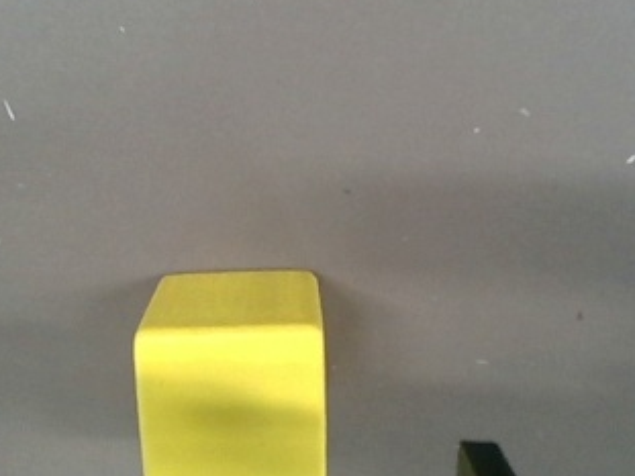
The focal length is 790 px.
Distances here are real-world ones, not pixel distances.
point 435,133 to point 574,148 straight line: 0.043 meters
point 60,125 z distance from camera: 0.238 meters
point 239,137 camera distance: 0.240 meters
point 574,148 camera depth: 0.242 meters
